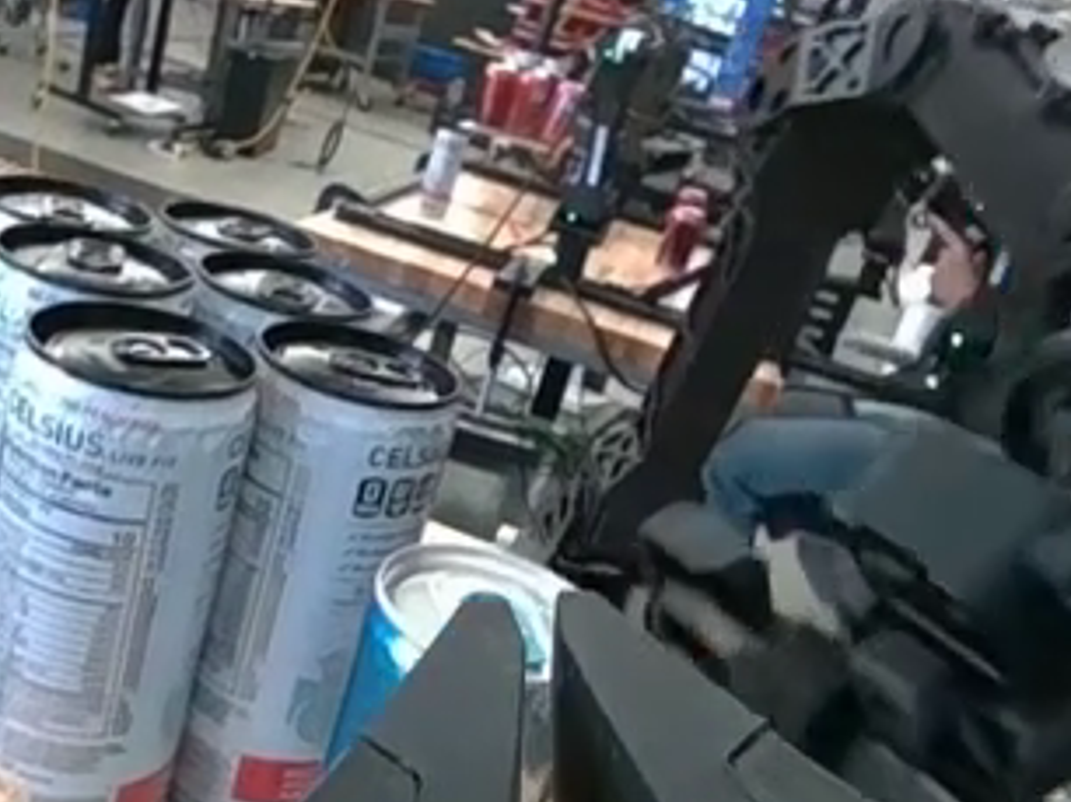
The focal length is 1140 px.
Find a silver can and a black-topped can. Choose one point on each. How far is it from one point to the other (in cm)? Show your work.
Silver can: pixel (57, 267), depth ≈ 30.7 cm
Black-topped can: pixel (215, 225), depth ≈ 38.6 cm
Offset across the image ≈ 4.0 cm
Depth offset = 38.6 − 30.7 = 7.9 cm
Distance = √(offset across the image² + depth offset²) = √(4.0² + 7.9²) = 8.9 cm
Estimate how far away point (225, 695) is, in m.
0.286
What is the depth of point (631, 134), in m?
1.705
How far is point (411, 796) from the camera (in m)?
0.066
